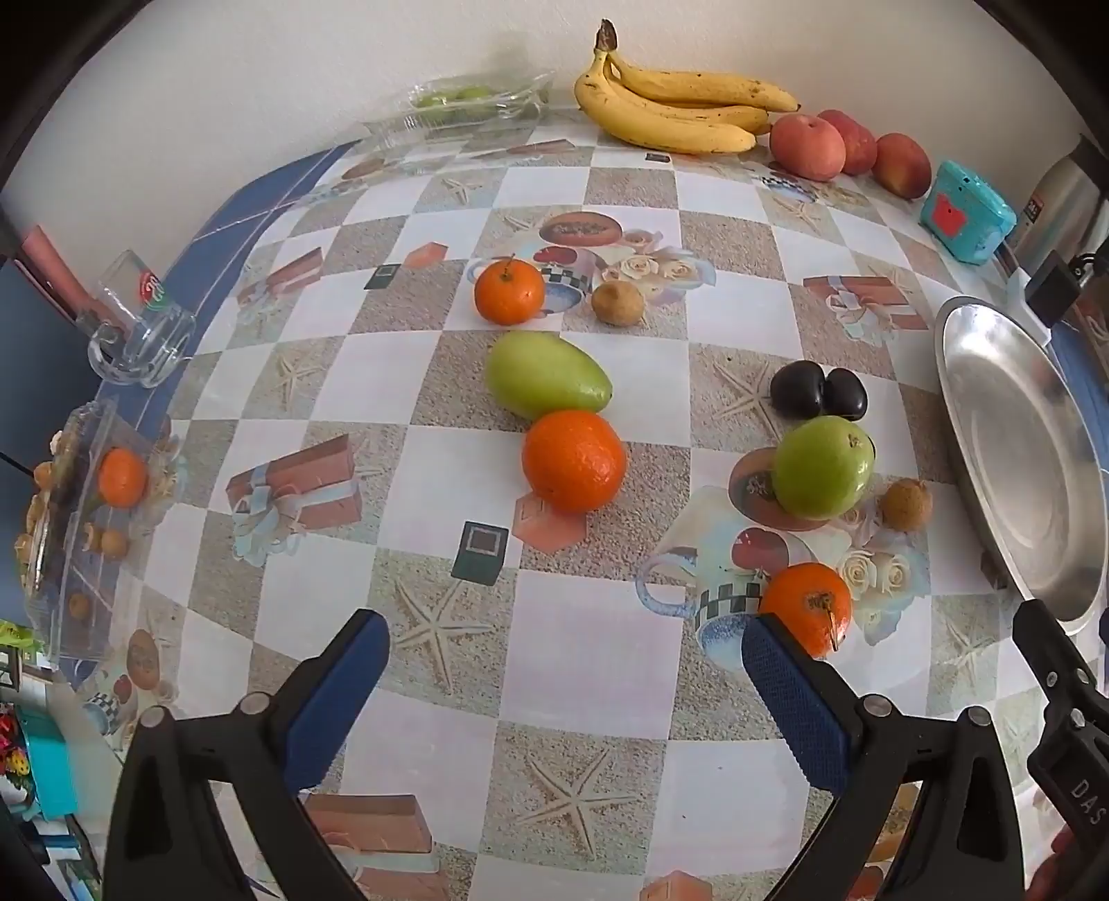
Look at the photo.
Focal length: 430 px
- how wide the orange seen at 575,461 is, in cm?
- ~3.8 cm
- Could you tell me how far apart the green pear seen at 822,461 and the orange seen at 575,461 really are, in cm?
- ~8.9 cm
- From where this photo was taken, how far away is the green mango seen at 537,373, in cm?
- ~16.2 cm
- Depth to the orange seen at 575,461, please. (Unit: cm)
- ~14.8 cm
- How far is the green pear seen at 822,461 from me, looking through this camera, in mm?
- ~130 mm
